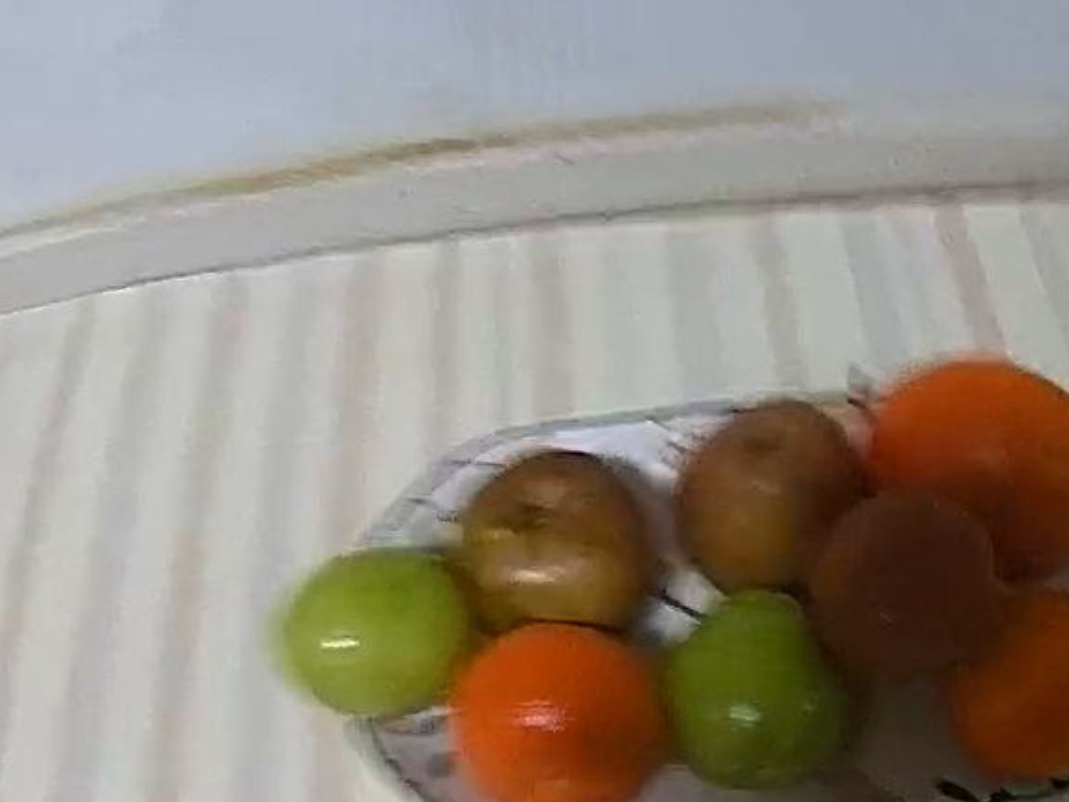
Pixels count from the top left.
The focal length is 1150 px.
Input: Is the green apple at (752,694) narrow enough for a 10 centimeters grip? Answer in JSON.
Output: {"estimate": true}
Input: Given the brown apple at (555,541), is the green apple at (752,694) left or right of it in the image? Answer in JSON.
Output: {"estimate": "right"}
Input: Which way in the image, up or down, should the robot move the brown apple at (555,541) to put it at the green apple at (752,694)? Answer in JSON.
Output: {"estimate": "down"}
